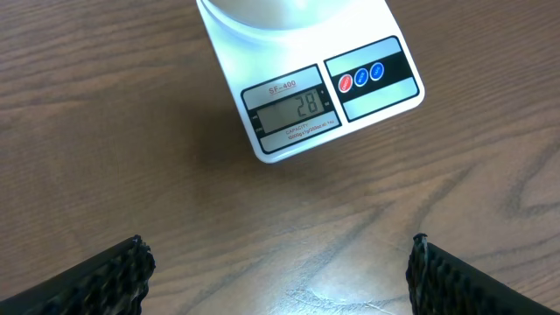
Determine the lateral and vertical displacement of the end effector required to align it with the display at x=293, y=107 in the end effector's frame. Right by 1.1 centimetres, up by 0.9 centimetres
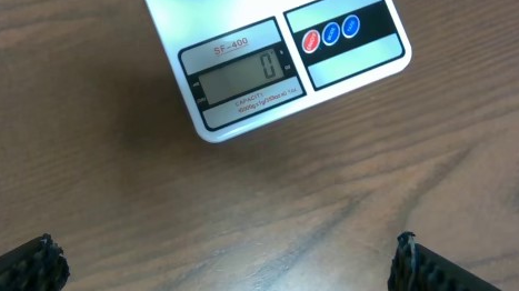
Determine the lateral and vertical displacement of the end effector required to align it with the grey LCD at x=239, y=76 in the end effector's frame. Right by 0.6 centimetres, up by 0.6 centimetres
